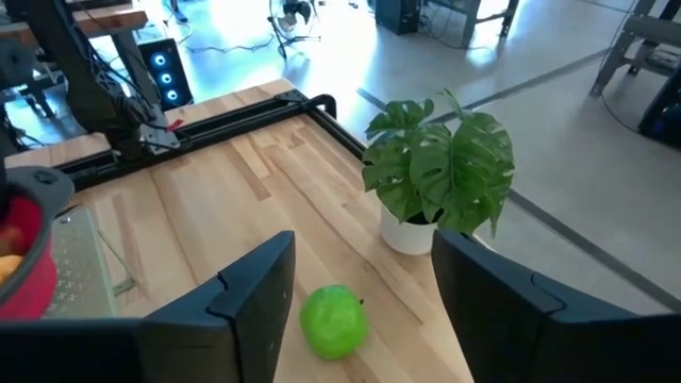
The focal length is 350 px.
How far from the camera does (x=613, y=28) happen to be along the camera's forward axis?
11.507 ft

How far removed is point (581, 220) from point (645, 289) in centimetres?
38.9

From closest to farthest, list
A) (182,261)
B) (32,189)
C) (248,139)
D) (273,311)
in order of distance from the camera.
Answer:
1. (273,311)
2. (32,189)
3. (182,261)
4. (248,139)

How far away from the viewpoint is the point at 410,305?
45.4cm

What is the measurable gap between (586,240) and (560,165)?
0.569m

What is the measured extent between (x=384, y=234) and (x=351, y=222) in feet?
0.222

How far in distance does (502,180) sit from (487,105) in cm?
239.4

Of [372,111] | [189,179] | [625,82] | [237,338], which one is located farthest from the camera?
[625,82]

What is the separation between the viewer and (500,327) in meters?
0.073

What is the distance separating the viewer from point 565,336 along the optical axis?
56mm

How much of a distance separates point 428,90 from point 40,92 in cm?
273.5

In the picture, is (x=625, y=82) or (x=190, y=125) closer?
(x=190, y=125)

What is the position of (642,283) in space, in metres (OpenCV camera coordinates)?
(1.275, 0.395, 1.437)

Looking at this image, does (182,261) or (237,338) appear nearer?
(237,338)

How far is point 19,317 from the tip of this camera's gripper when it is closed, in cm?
30.9

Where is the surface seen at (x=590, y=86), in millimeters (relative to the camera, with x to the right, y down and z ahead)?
(1968, -803, 2679)

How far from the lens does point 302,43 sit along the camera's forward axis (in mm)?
3382

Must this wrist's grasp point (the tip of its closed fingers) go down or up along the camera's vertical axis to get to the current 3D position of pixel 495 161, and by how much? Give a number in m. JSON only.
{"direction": "up", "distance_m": 0.047}

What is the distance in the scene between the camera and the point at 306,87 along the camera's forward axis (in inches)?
107.59

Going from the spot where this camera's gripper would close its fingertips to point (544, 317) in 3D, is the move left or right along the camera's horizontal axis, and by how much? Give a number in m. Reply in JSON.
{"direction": "right", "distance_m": 0.025}

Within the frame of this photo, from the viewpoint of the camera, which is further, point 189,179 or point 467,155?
point 189,179

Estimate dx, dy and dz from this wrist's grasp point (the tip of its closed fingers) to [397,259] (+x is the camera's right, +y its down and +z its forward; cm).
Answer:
(7.6, 8.3, 39.8)

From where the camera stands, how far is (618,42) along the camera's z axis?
2323 millimetres

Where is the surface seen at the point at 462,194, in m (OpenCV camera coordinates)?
(0.123, 0.005, 0.344)

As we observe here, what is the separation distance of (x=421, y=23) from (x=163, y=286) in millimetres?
3713

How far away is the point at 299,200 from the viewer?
0.596 m

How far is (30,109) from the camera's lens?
241.3 cm
